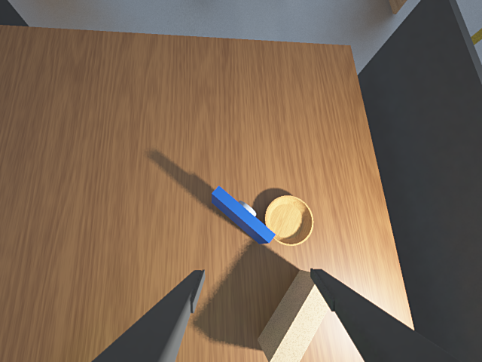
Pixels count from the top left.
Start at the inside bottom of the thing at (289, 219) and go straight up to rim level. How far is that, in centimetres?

2 cm

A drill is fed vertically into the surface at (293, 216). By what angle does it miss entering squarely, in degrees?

0 degrees

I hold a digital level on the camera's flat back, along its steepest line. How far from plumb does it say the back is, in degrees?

73 degrees

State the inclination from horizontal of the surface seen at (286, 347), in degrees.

0 degrees

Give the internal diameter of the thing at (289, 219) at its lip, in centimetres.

11 cm

